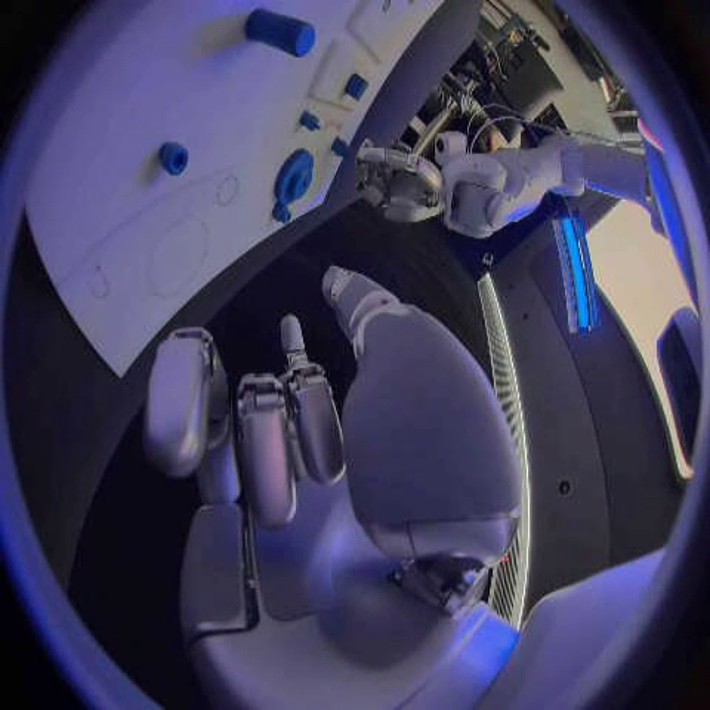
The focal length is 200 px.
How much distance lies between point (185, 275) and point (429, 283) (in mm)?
1625

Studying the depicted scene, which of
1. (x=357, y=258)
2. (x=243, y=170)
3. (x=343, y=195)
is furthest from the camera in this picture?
(x=357, y=258)

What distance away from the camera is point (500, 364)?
1565 mm

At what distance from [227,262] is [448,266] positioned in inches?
86.23

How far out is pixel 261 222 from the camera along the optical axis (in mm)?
218

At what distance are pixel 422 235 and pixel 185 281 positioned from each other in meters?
2.04

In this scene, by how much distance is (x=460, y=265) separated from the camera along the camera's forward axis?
218.2 centimetres

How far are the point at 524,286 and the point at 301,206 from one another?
2.41m

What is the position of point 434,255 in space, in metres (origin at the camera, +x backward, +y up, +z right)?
(-1.767, 0.789, 0.824)

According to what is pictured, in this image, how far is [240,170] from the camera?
130 mm

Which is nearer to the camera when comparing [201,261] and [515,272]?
[201,261]

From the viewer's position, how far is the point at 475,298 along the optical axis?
211.1cm

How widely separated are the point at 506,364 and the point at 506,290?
0.88 metres

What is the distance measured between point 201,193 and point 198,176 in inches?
0.55

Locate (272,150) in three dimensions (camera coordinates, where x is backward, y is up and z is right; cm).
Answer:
(-14.6, 15.9, -7.4)

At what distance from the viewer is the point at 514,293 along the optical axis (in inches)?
68.90

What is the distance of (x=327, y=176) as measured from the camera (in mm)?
296

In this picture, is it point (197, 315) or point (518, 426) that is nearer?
point (197, 315)

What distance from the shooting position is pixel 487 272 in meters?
2.20

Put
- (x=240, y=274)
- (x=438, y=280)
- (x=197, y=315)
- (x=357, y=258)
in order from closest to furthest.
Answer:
(x=197, y=315) → (x=240, y=274) → (x=357, y=258) → (x=438, y=280)

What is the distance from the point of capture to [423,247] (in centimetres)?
168.9

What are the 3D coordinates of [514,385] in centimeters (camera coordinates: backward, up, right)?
(-135.2, -20.1, 138.8)

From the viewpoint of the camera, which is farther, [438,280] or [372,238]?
[438,280]
